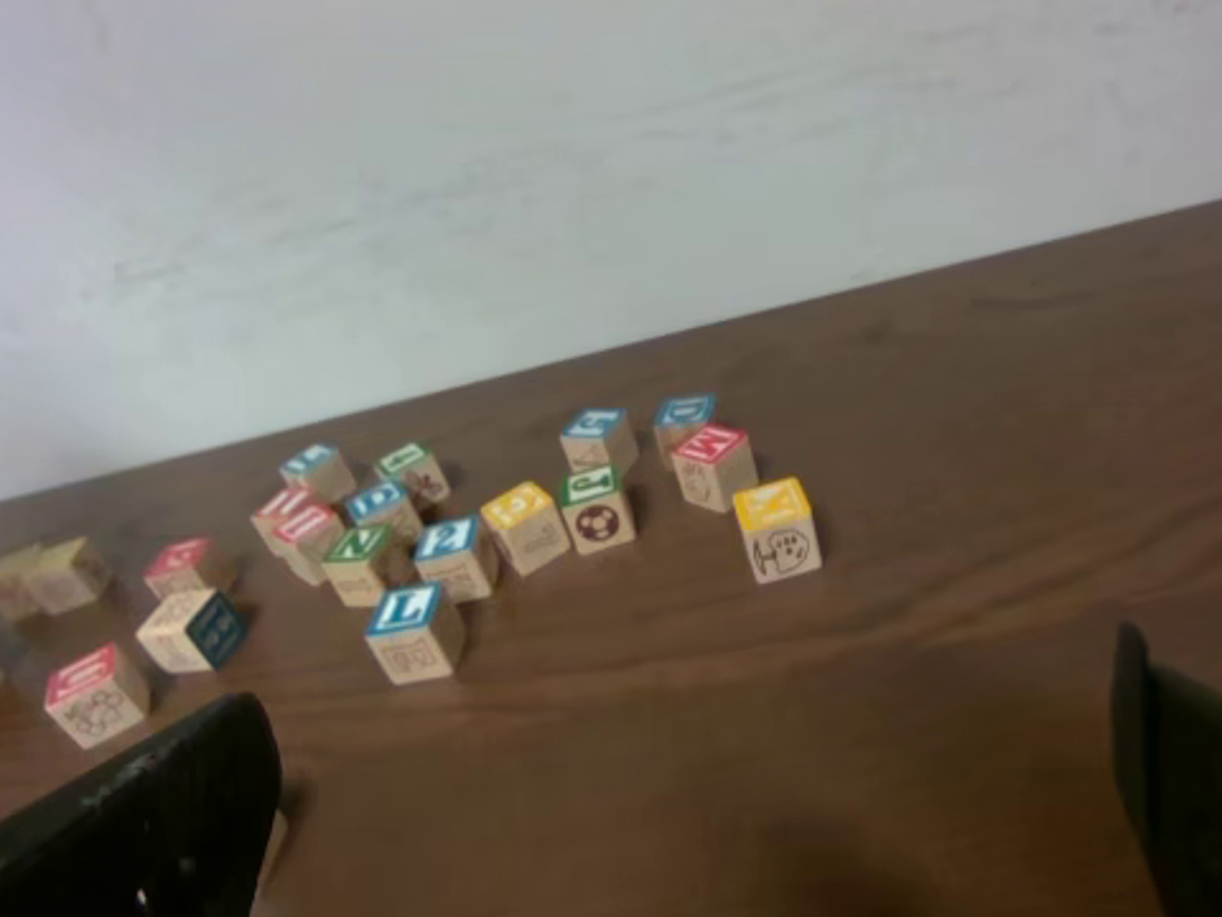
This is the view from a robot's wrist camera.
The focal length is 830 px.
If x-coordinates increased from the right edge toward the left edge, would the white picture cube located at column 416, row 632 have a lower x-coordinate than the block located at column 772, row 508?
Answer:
no
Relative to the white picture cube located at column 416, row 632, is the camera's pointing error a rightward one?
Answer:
yes
